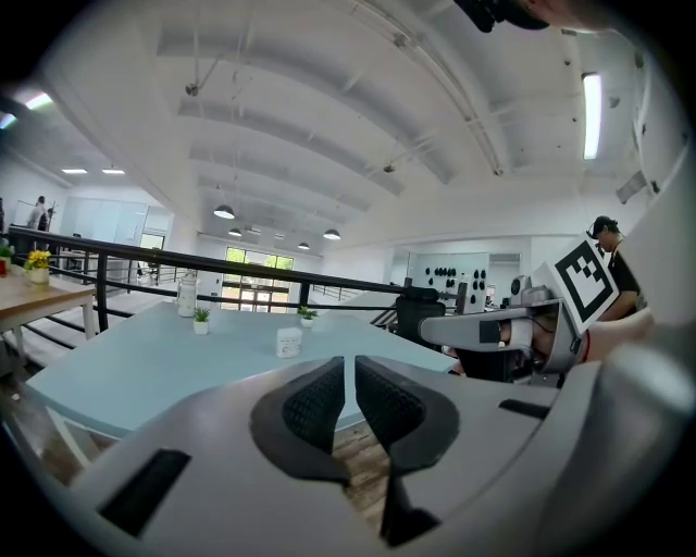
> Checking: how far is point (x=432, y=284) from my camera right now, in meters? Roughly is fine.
The depth is 5.3m.
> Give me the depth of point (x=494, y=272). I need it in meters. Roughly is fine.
Roughly 4.0m from the viewpoint.
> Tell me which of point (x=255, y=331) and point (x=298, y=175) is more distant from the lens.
It would be point (x=298, y=175).
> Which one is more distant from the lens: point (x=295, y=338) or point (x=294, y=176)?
That's point (x=294, y=176).
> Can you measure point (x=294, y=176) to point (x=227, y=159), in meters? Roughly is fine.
Looks like 1.9m.
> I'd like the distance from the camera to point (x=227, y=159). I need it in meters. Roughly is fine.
That's 3.1m.
